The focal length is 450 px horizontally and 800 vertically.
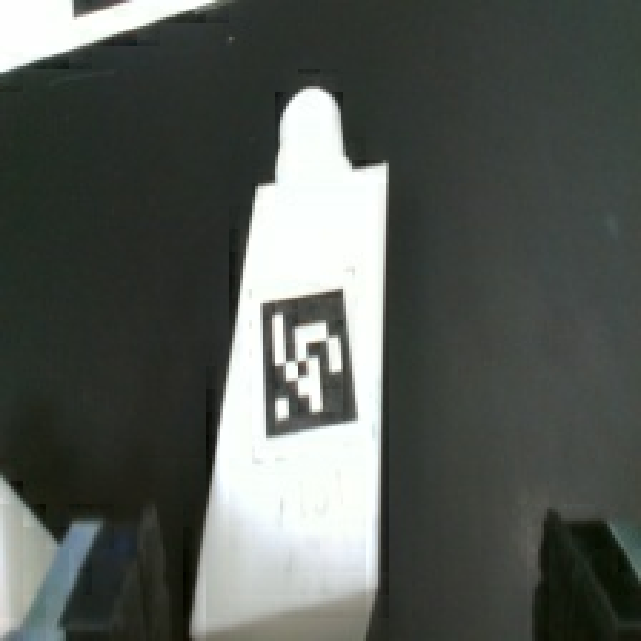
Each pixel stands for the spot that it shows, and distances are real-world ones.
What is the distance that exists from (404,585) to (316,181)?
6.5 cm

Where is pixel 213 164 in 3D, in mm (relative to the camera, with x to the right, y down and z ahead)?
(-42, -32, 170)

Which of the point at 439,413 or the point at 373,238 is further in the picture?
the point at 439,413

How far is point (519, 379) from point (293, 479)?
83 millimetres

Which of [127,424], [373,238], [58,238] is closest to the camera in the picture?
[373,238]

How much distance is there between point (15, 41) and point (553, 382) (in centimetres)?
22.2

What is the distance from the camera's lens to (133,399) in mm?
139

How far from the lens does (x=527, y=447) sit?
0.134m

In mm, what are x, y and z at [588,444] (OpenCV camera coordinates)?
(78, 22, 135)

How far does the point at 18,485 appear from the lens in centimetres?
13.0

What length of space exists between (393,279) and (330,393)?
6.1 centimetres

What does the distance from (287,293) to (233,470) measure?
27mm

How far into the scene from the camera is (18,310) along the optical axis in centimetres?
14.9

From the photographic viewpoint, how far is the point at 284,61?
0.188 meters

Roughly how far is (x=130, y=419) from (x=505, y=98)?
153 millimetres

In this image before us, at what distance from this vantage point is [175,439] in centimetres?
13.5

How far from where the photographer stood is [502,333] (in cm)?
14.7

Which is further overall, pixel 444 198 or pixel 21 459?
pixel 444 198

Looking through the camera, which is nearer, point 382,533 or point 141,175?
point 382,533

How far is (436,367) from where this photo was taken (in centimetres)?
14.3

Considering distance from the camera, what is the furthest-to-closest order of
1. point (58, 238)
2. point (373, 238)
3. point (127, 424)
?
1. point (58, 238)
2. point (127, 424)
3. point (373, 238)

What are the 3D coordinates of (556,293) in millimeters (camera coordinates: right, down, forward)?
(77, -4, 152)

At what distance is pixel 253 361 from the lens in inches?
4.01
